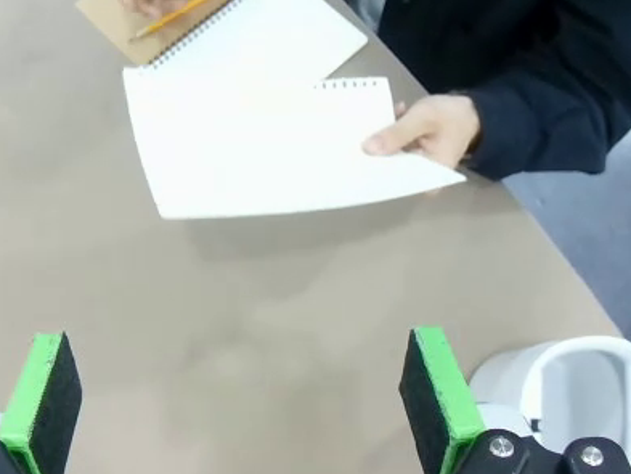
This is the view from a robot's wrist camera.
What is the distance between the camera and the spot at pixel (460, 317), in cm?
55.7

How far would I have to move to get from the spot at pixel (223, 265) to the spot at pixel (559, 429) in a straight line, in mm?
374

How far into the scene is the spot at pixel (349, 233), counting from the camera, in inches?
22.4

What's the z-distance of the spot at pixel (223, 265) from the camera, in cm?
55.2

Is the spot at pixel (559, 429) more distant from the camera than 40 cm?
Yes.

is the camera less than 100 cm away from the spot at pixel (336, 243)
Yes.

